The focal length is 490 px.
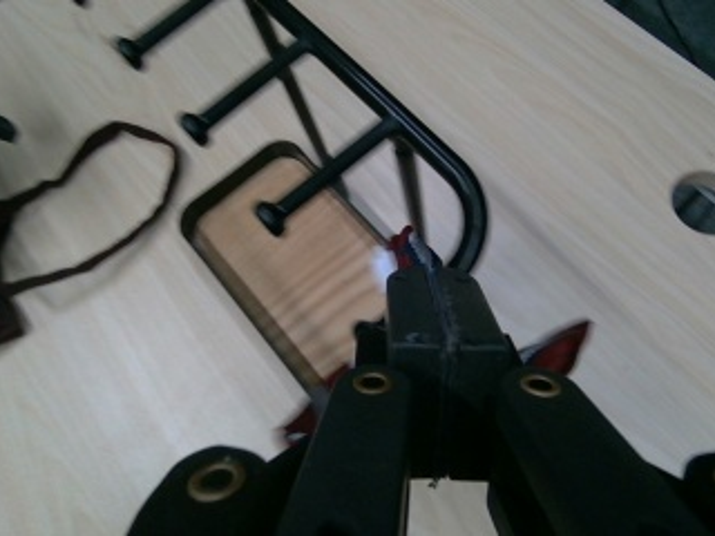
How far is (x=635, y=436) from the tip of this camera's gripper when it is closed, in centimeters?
24.5

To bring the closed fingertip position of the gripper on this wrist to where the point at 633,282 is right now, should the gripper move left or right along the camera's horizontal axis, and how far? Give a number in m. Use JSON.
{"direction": "right", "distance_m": 0.167}

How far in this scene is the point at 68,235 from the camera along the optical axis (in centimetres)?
37.3

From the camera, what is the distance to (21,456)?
1.058 feet

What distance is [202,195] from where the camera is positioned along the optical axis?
0.340 meters

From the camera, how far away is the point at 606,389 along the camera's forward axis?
290mm

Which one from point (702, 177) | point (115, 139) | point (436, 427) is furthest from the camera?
point (115, 139)

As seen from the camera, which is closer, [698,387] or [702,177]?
[698,387]

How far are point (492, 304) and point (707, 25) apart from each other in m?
1.353

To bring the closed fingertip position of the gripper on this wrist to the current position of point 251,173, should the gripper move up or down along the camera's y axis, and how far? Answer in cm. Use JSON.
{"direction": "up", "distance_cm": 7.5}

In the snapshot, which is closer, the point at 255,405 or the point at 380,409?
the point at 380,409

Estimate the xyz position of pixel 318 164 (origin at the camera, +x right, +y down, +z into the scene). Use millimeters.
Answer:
(-29, -78, 365)

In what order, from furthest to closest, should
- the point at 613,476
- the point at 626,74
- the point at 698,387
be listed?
1. the point at 626,74
2. the point at 698,387
3. the point at 613,476

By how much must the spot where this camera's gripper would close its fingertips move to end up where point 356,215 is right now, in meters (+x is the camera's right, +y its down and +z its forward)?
(-0.014, -0.042, 0.220)

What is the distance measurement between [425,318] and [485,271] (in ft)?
0.814

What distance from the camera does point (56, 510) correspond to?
0.308 metres

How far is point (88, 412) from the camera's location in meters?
0.327

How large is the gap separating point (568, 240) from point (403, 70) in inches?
7.35

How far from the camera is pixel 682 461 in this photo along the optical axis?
0.894 ft

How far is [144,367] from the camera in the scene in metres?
0.332

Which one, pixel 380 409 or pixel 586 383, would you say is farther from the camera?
pixel 586 383

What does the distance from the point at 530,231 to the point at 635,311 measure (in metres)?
0.084

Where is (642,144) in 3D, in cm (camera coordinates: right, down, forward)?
(20.7, -9.0, 34.2)

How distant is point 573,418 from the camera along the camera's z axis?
0.063 m

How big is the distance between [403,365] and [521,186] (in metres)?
0.294

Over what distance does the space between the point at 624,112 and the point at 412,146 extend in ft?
0.938

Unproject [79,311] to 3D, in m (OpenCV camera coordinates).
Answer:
(-0.197, 0.031, 0.352)
